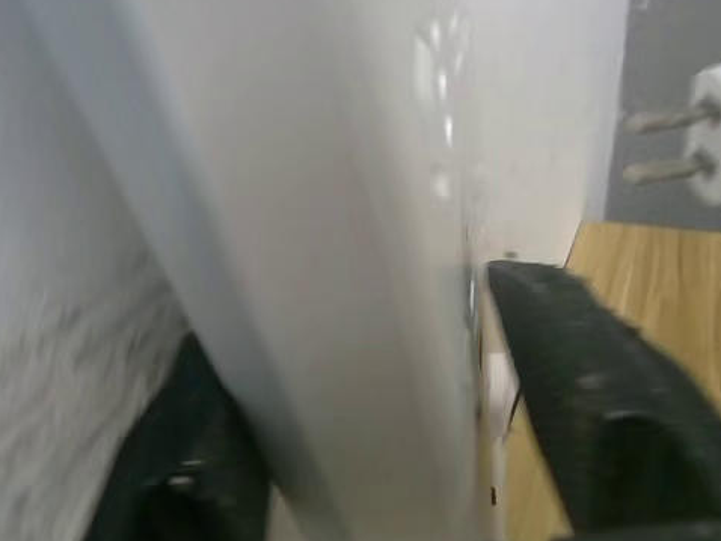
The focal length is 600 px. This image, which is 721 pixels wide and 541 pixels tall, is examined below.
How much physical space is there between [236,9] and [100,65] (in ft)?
0.056

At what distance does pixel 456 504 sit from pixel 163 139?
60 mm

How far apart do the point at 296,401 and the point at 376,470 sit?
0.015 metres

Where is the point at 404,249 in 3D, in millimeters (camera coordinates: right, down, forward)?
(5, -2, 66)

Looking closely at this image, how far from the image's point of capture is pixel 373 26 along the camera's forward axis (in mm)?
83

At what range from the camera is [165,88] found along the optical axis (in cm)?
6.5

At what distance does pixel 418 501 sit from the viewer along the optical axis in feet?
0.252

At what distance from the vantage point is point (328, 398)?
66mm

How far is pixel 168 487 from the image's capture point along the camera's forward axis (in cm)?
6.0

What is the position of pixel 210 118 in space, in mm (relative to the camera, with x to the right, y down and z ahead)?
(-17, -17, 67)

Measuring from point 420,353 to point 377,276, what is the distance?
0.011 metres

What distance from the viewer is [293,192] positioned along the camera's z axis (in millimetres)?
67

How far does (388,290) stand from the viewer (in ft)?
0.210

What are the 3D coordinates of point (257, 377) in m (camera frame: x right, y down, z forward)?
(-0.012, 0.012, 0.066)

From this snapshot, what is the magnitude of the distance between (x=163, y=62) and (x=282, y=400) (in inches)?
1.57

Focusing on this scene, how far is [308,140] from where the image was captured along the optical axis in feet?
0.225

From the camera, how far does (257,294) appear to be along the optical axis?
6.3 centimetres
